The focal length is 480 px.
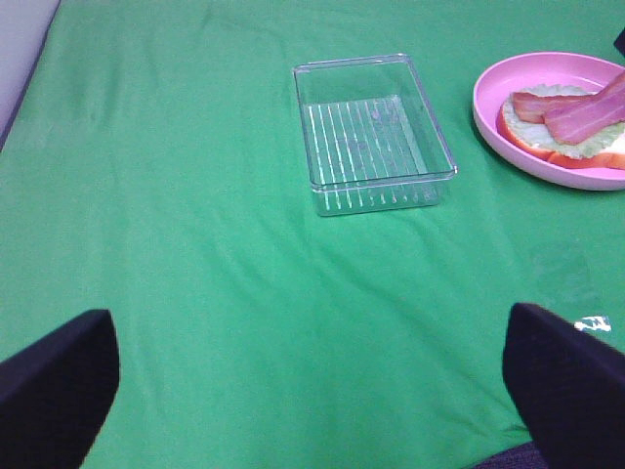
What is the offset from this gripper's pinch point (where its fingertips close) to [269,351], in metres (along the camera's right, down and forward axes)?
(-0.033, 0.076, 0.257)

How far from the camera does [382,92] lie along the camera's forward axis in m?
0.572

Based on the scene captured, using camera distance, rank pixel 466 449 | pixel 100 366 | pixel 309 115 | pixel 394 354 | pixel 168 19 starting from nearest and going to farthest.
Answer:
pixel 100 366, pixel 466 449, pixel 394 354, pixel 309 115, pixel 168 19

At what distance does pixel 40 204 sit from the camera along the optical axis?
0.480 m

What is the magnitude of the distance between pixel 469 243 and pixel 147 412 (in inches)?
11.77

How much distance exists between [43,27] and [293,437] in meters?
0.647

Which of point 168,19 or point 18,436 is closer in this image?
point 18,436

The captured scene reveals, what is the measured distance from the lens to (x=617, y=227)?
1.464 feet

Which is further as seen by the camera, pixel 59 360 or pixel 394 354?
pixel 394 354

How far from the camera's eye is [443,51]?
2.080ft

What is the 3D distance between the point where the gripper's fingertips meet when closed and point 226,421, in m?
0.261

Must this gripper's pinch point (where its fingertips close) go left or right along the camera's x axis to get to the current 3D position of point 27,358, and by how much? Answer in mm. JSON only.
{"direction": "left", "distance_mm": 53}

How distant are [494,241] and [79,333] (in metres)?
0.400

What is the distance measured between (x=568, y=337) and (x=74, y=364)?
10.0cm

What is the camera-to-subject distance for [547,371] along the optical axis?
10.3 cm

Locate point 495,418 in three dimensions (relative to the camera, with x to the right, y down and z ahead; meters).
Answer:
(0.130, 0.145, 0.343)

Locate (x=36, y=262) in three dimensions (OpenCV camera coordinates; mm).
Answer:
(-246, 44, 437)

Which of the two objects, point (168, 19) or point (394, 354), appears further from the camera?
point (168, 19)

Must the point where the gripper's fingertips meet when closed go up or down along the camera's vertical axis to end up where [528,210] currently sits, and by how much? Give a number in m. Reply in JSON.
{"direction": "up", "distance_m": 0.034}

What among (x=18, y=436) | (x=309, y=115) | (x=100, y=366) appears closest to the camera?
(x=18, y=436)

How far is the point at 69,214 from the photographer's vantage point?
0.471 meters

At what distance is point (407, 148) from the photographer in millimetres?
519

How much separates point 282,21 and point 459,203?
0.395 m

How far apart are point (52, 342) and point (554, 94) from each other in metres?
0.554

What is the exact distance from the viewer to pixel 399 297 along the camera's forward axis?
0.405 metres

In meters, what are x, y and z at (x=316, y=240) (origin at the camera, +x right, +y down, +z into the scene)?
(0.006, 0.026, 0.444)

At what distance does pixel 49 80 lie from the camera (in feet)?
2.010
